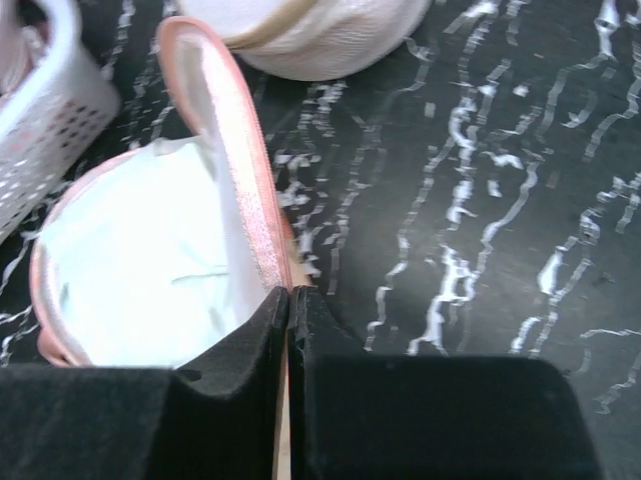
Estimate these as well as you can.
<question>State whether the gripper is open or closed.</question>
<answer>The gripper is closed, with its tips pinched together on a thin edge.</answer>
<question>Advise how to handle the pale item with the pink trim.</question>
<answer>Hold it gently by its trim and lift slowly so the soft material isn't stretched.</answer>
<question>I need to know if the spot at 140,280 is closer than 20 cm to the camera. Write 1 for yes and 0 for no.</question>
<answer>0</answer>
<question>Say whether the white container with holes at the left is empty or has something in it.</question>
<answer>It has something in it.</answer>
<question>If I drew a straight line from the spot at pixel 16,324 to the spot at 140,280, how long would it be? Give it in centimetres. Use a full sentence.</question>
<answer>Taking depth into account, the spot at pixel 16,324 and the spot at 140,280 are 14.4 cm apart.</answer>
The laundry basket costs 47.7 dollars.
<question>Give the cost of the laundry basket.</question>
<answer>47.7 dollars</answer>
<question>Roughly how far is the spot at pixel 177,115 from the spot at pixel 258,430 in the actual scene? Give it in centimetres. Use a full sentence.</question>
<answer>Measured in 3D, the distance from the spot at pixel 177,115 to the spot at pixel 258,430 is 30.8 cm.</answer>
